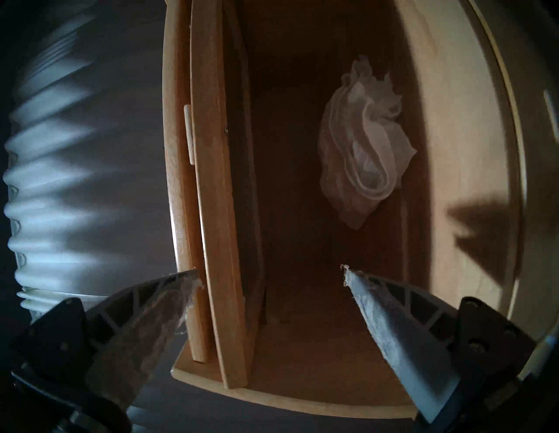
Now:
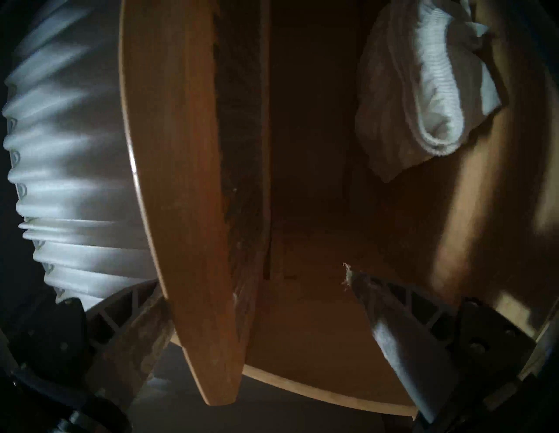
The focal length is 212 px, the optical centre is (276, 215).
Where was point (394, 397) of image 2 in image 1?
[385, 402]
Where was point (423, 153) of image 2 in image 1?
[369, 200]
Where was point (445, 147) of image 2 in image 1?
[381, 193]
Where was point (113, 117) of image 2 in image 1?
[116, 197]
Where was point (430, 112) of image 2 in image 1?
[365, 171]
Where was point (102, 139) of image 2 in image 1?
[104, 217]
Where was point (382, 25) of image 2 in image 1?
[327, 115]
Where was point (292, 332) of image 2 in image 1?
[289, 363]
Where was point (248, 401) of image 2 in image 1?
out of view
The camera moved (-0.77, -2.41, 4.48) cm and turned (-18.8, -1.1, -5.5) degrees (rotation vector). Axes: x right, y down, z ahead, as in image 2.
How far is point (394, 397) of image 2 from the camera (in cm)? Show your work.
Match in image 1: (385, 402)
Lens distortion: too large to triangulate
Depth ≈ 10.6 cm
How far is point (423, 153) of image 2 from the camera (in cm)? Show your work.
Match in image 1: (369, 200)
Lens distortion: too large to triangulate
Depth ≈ 13.8 cm
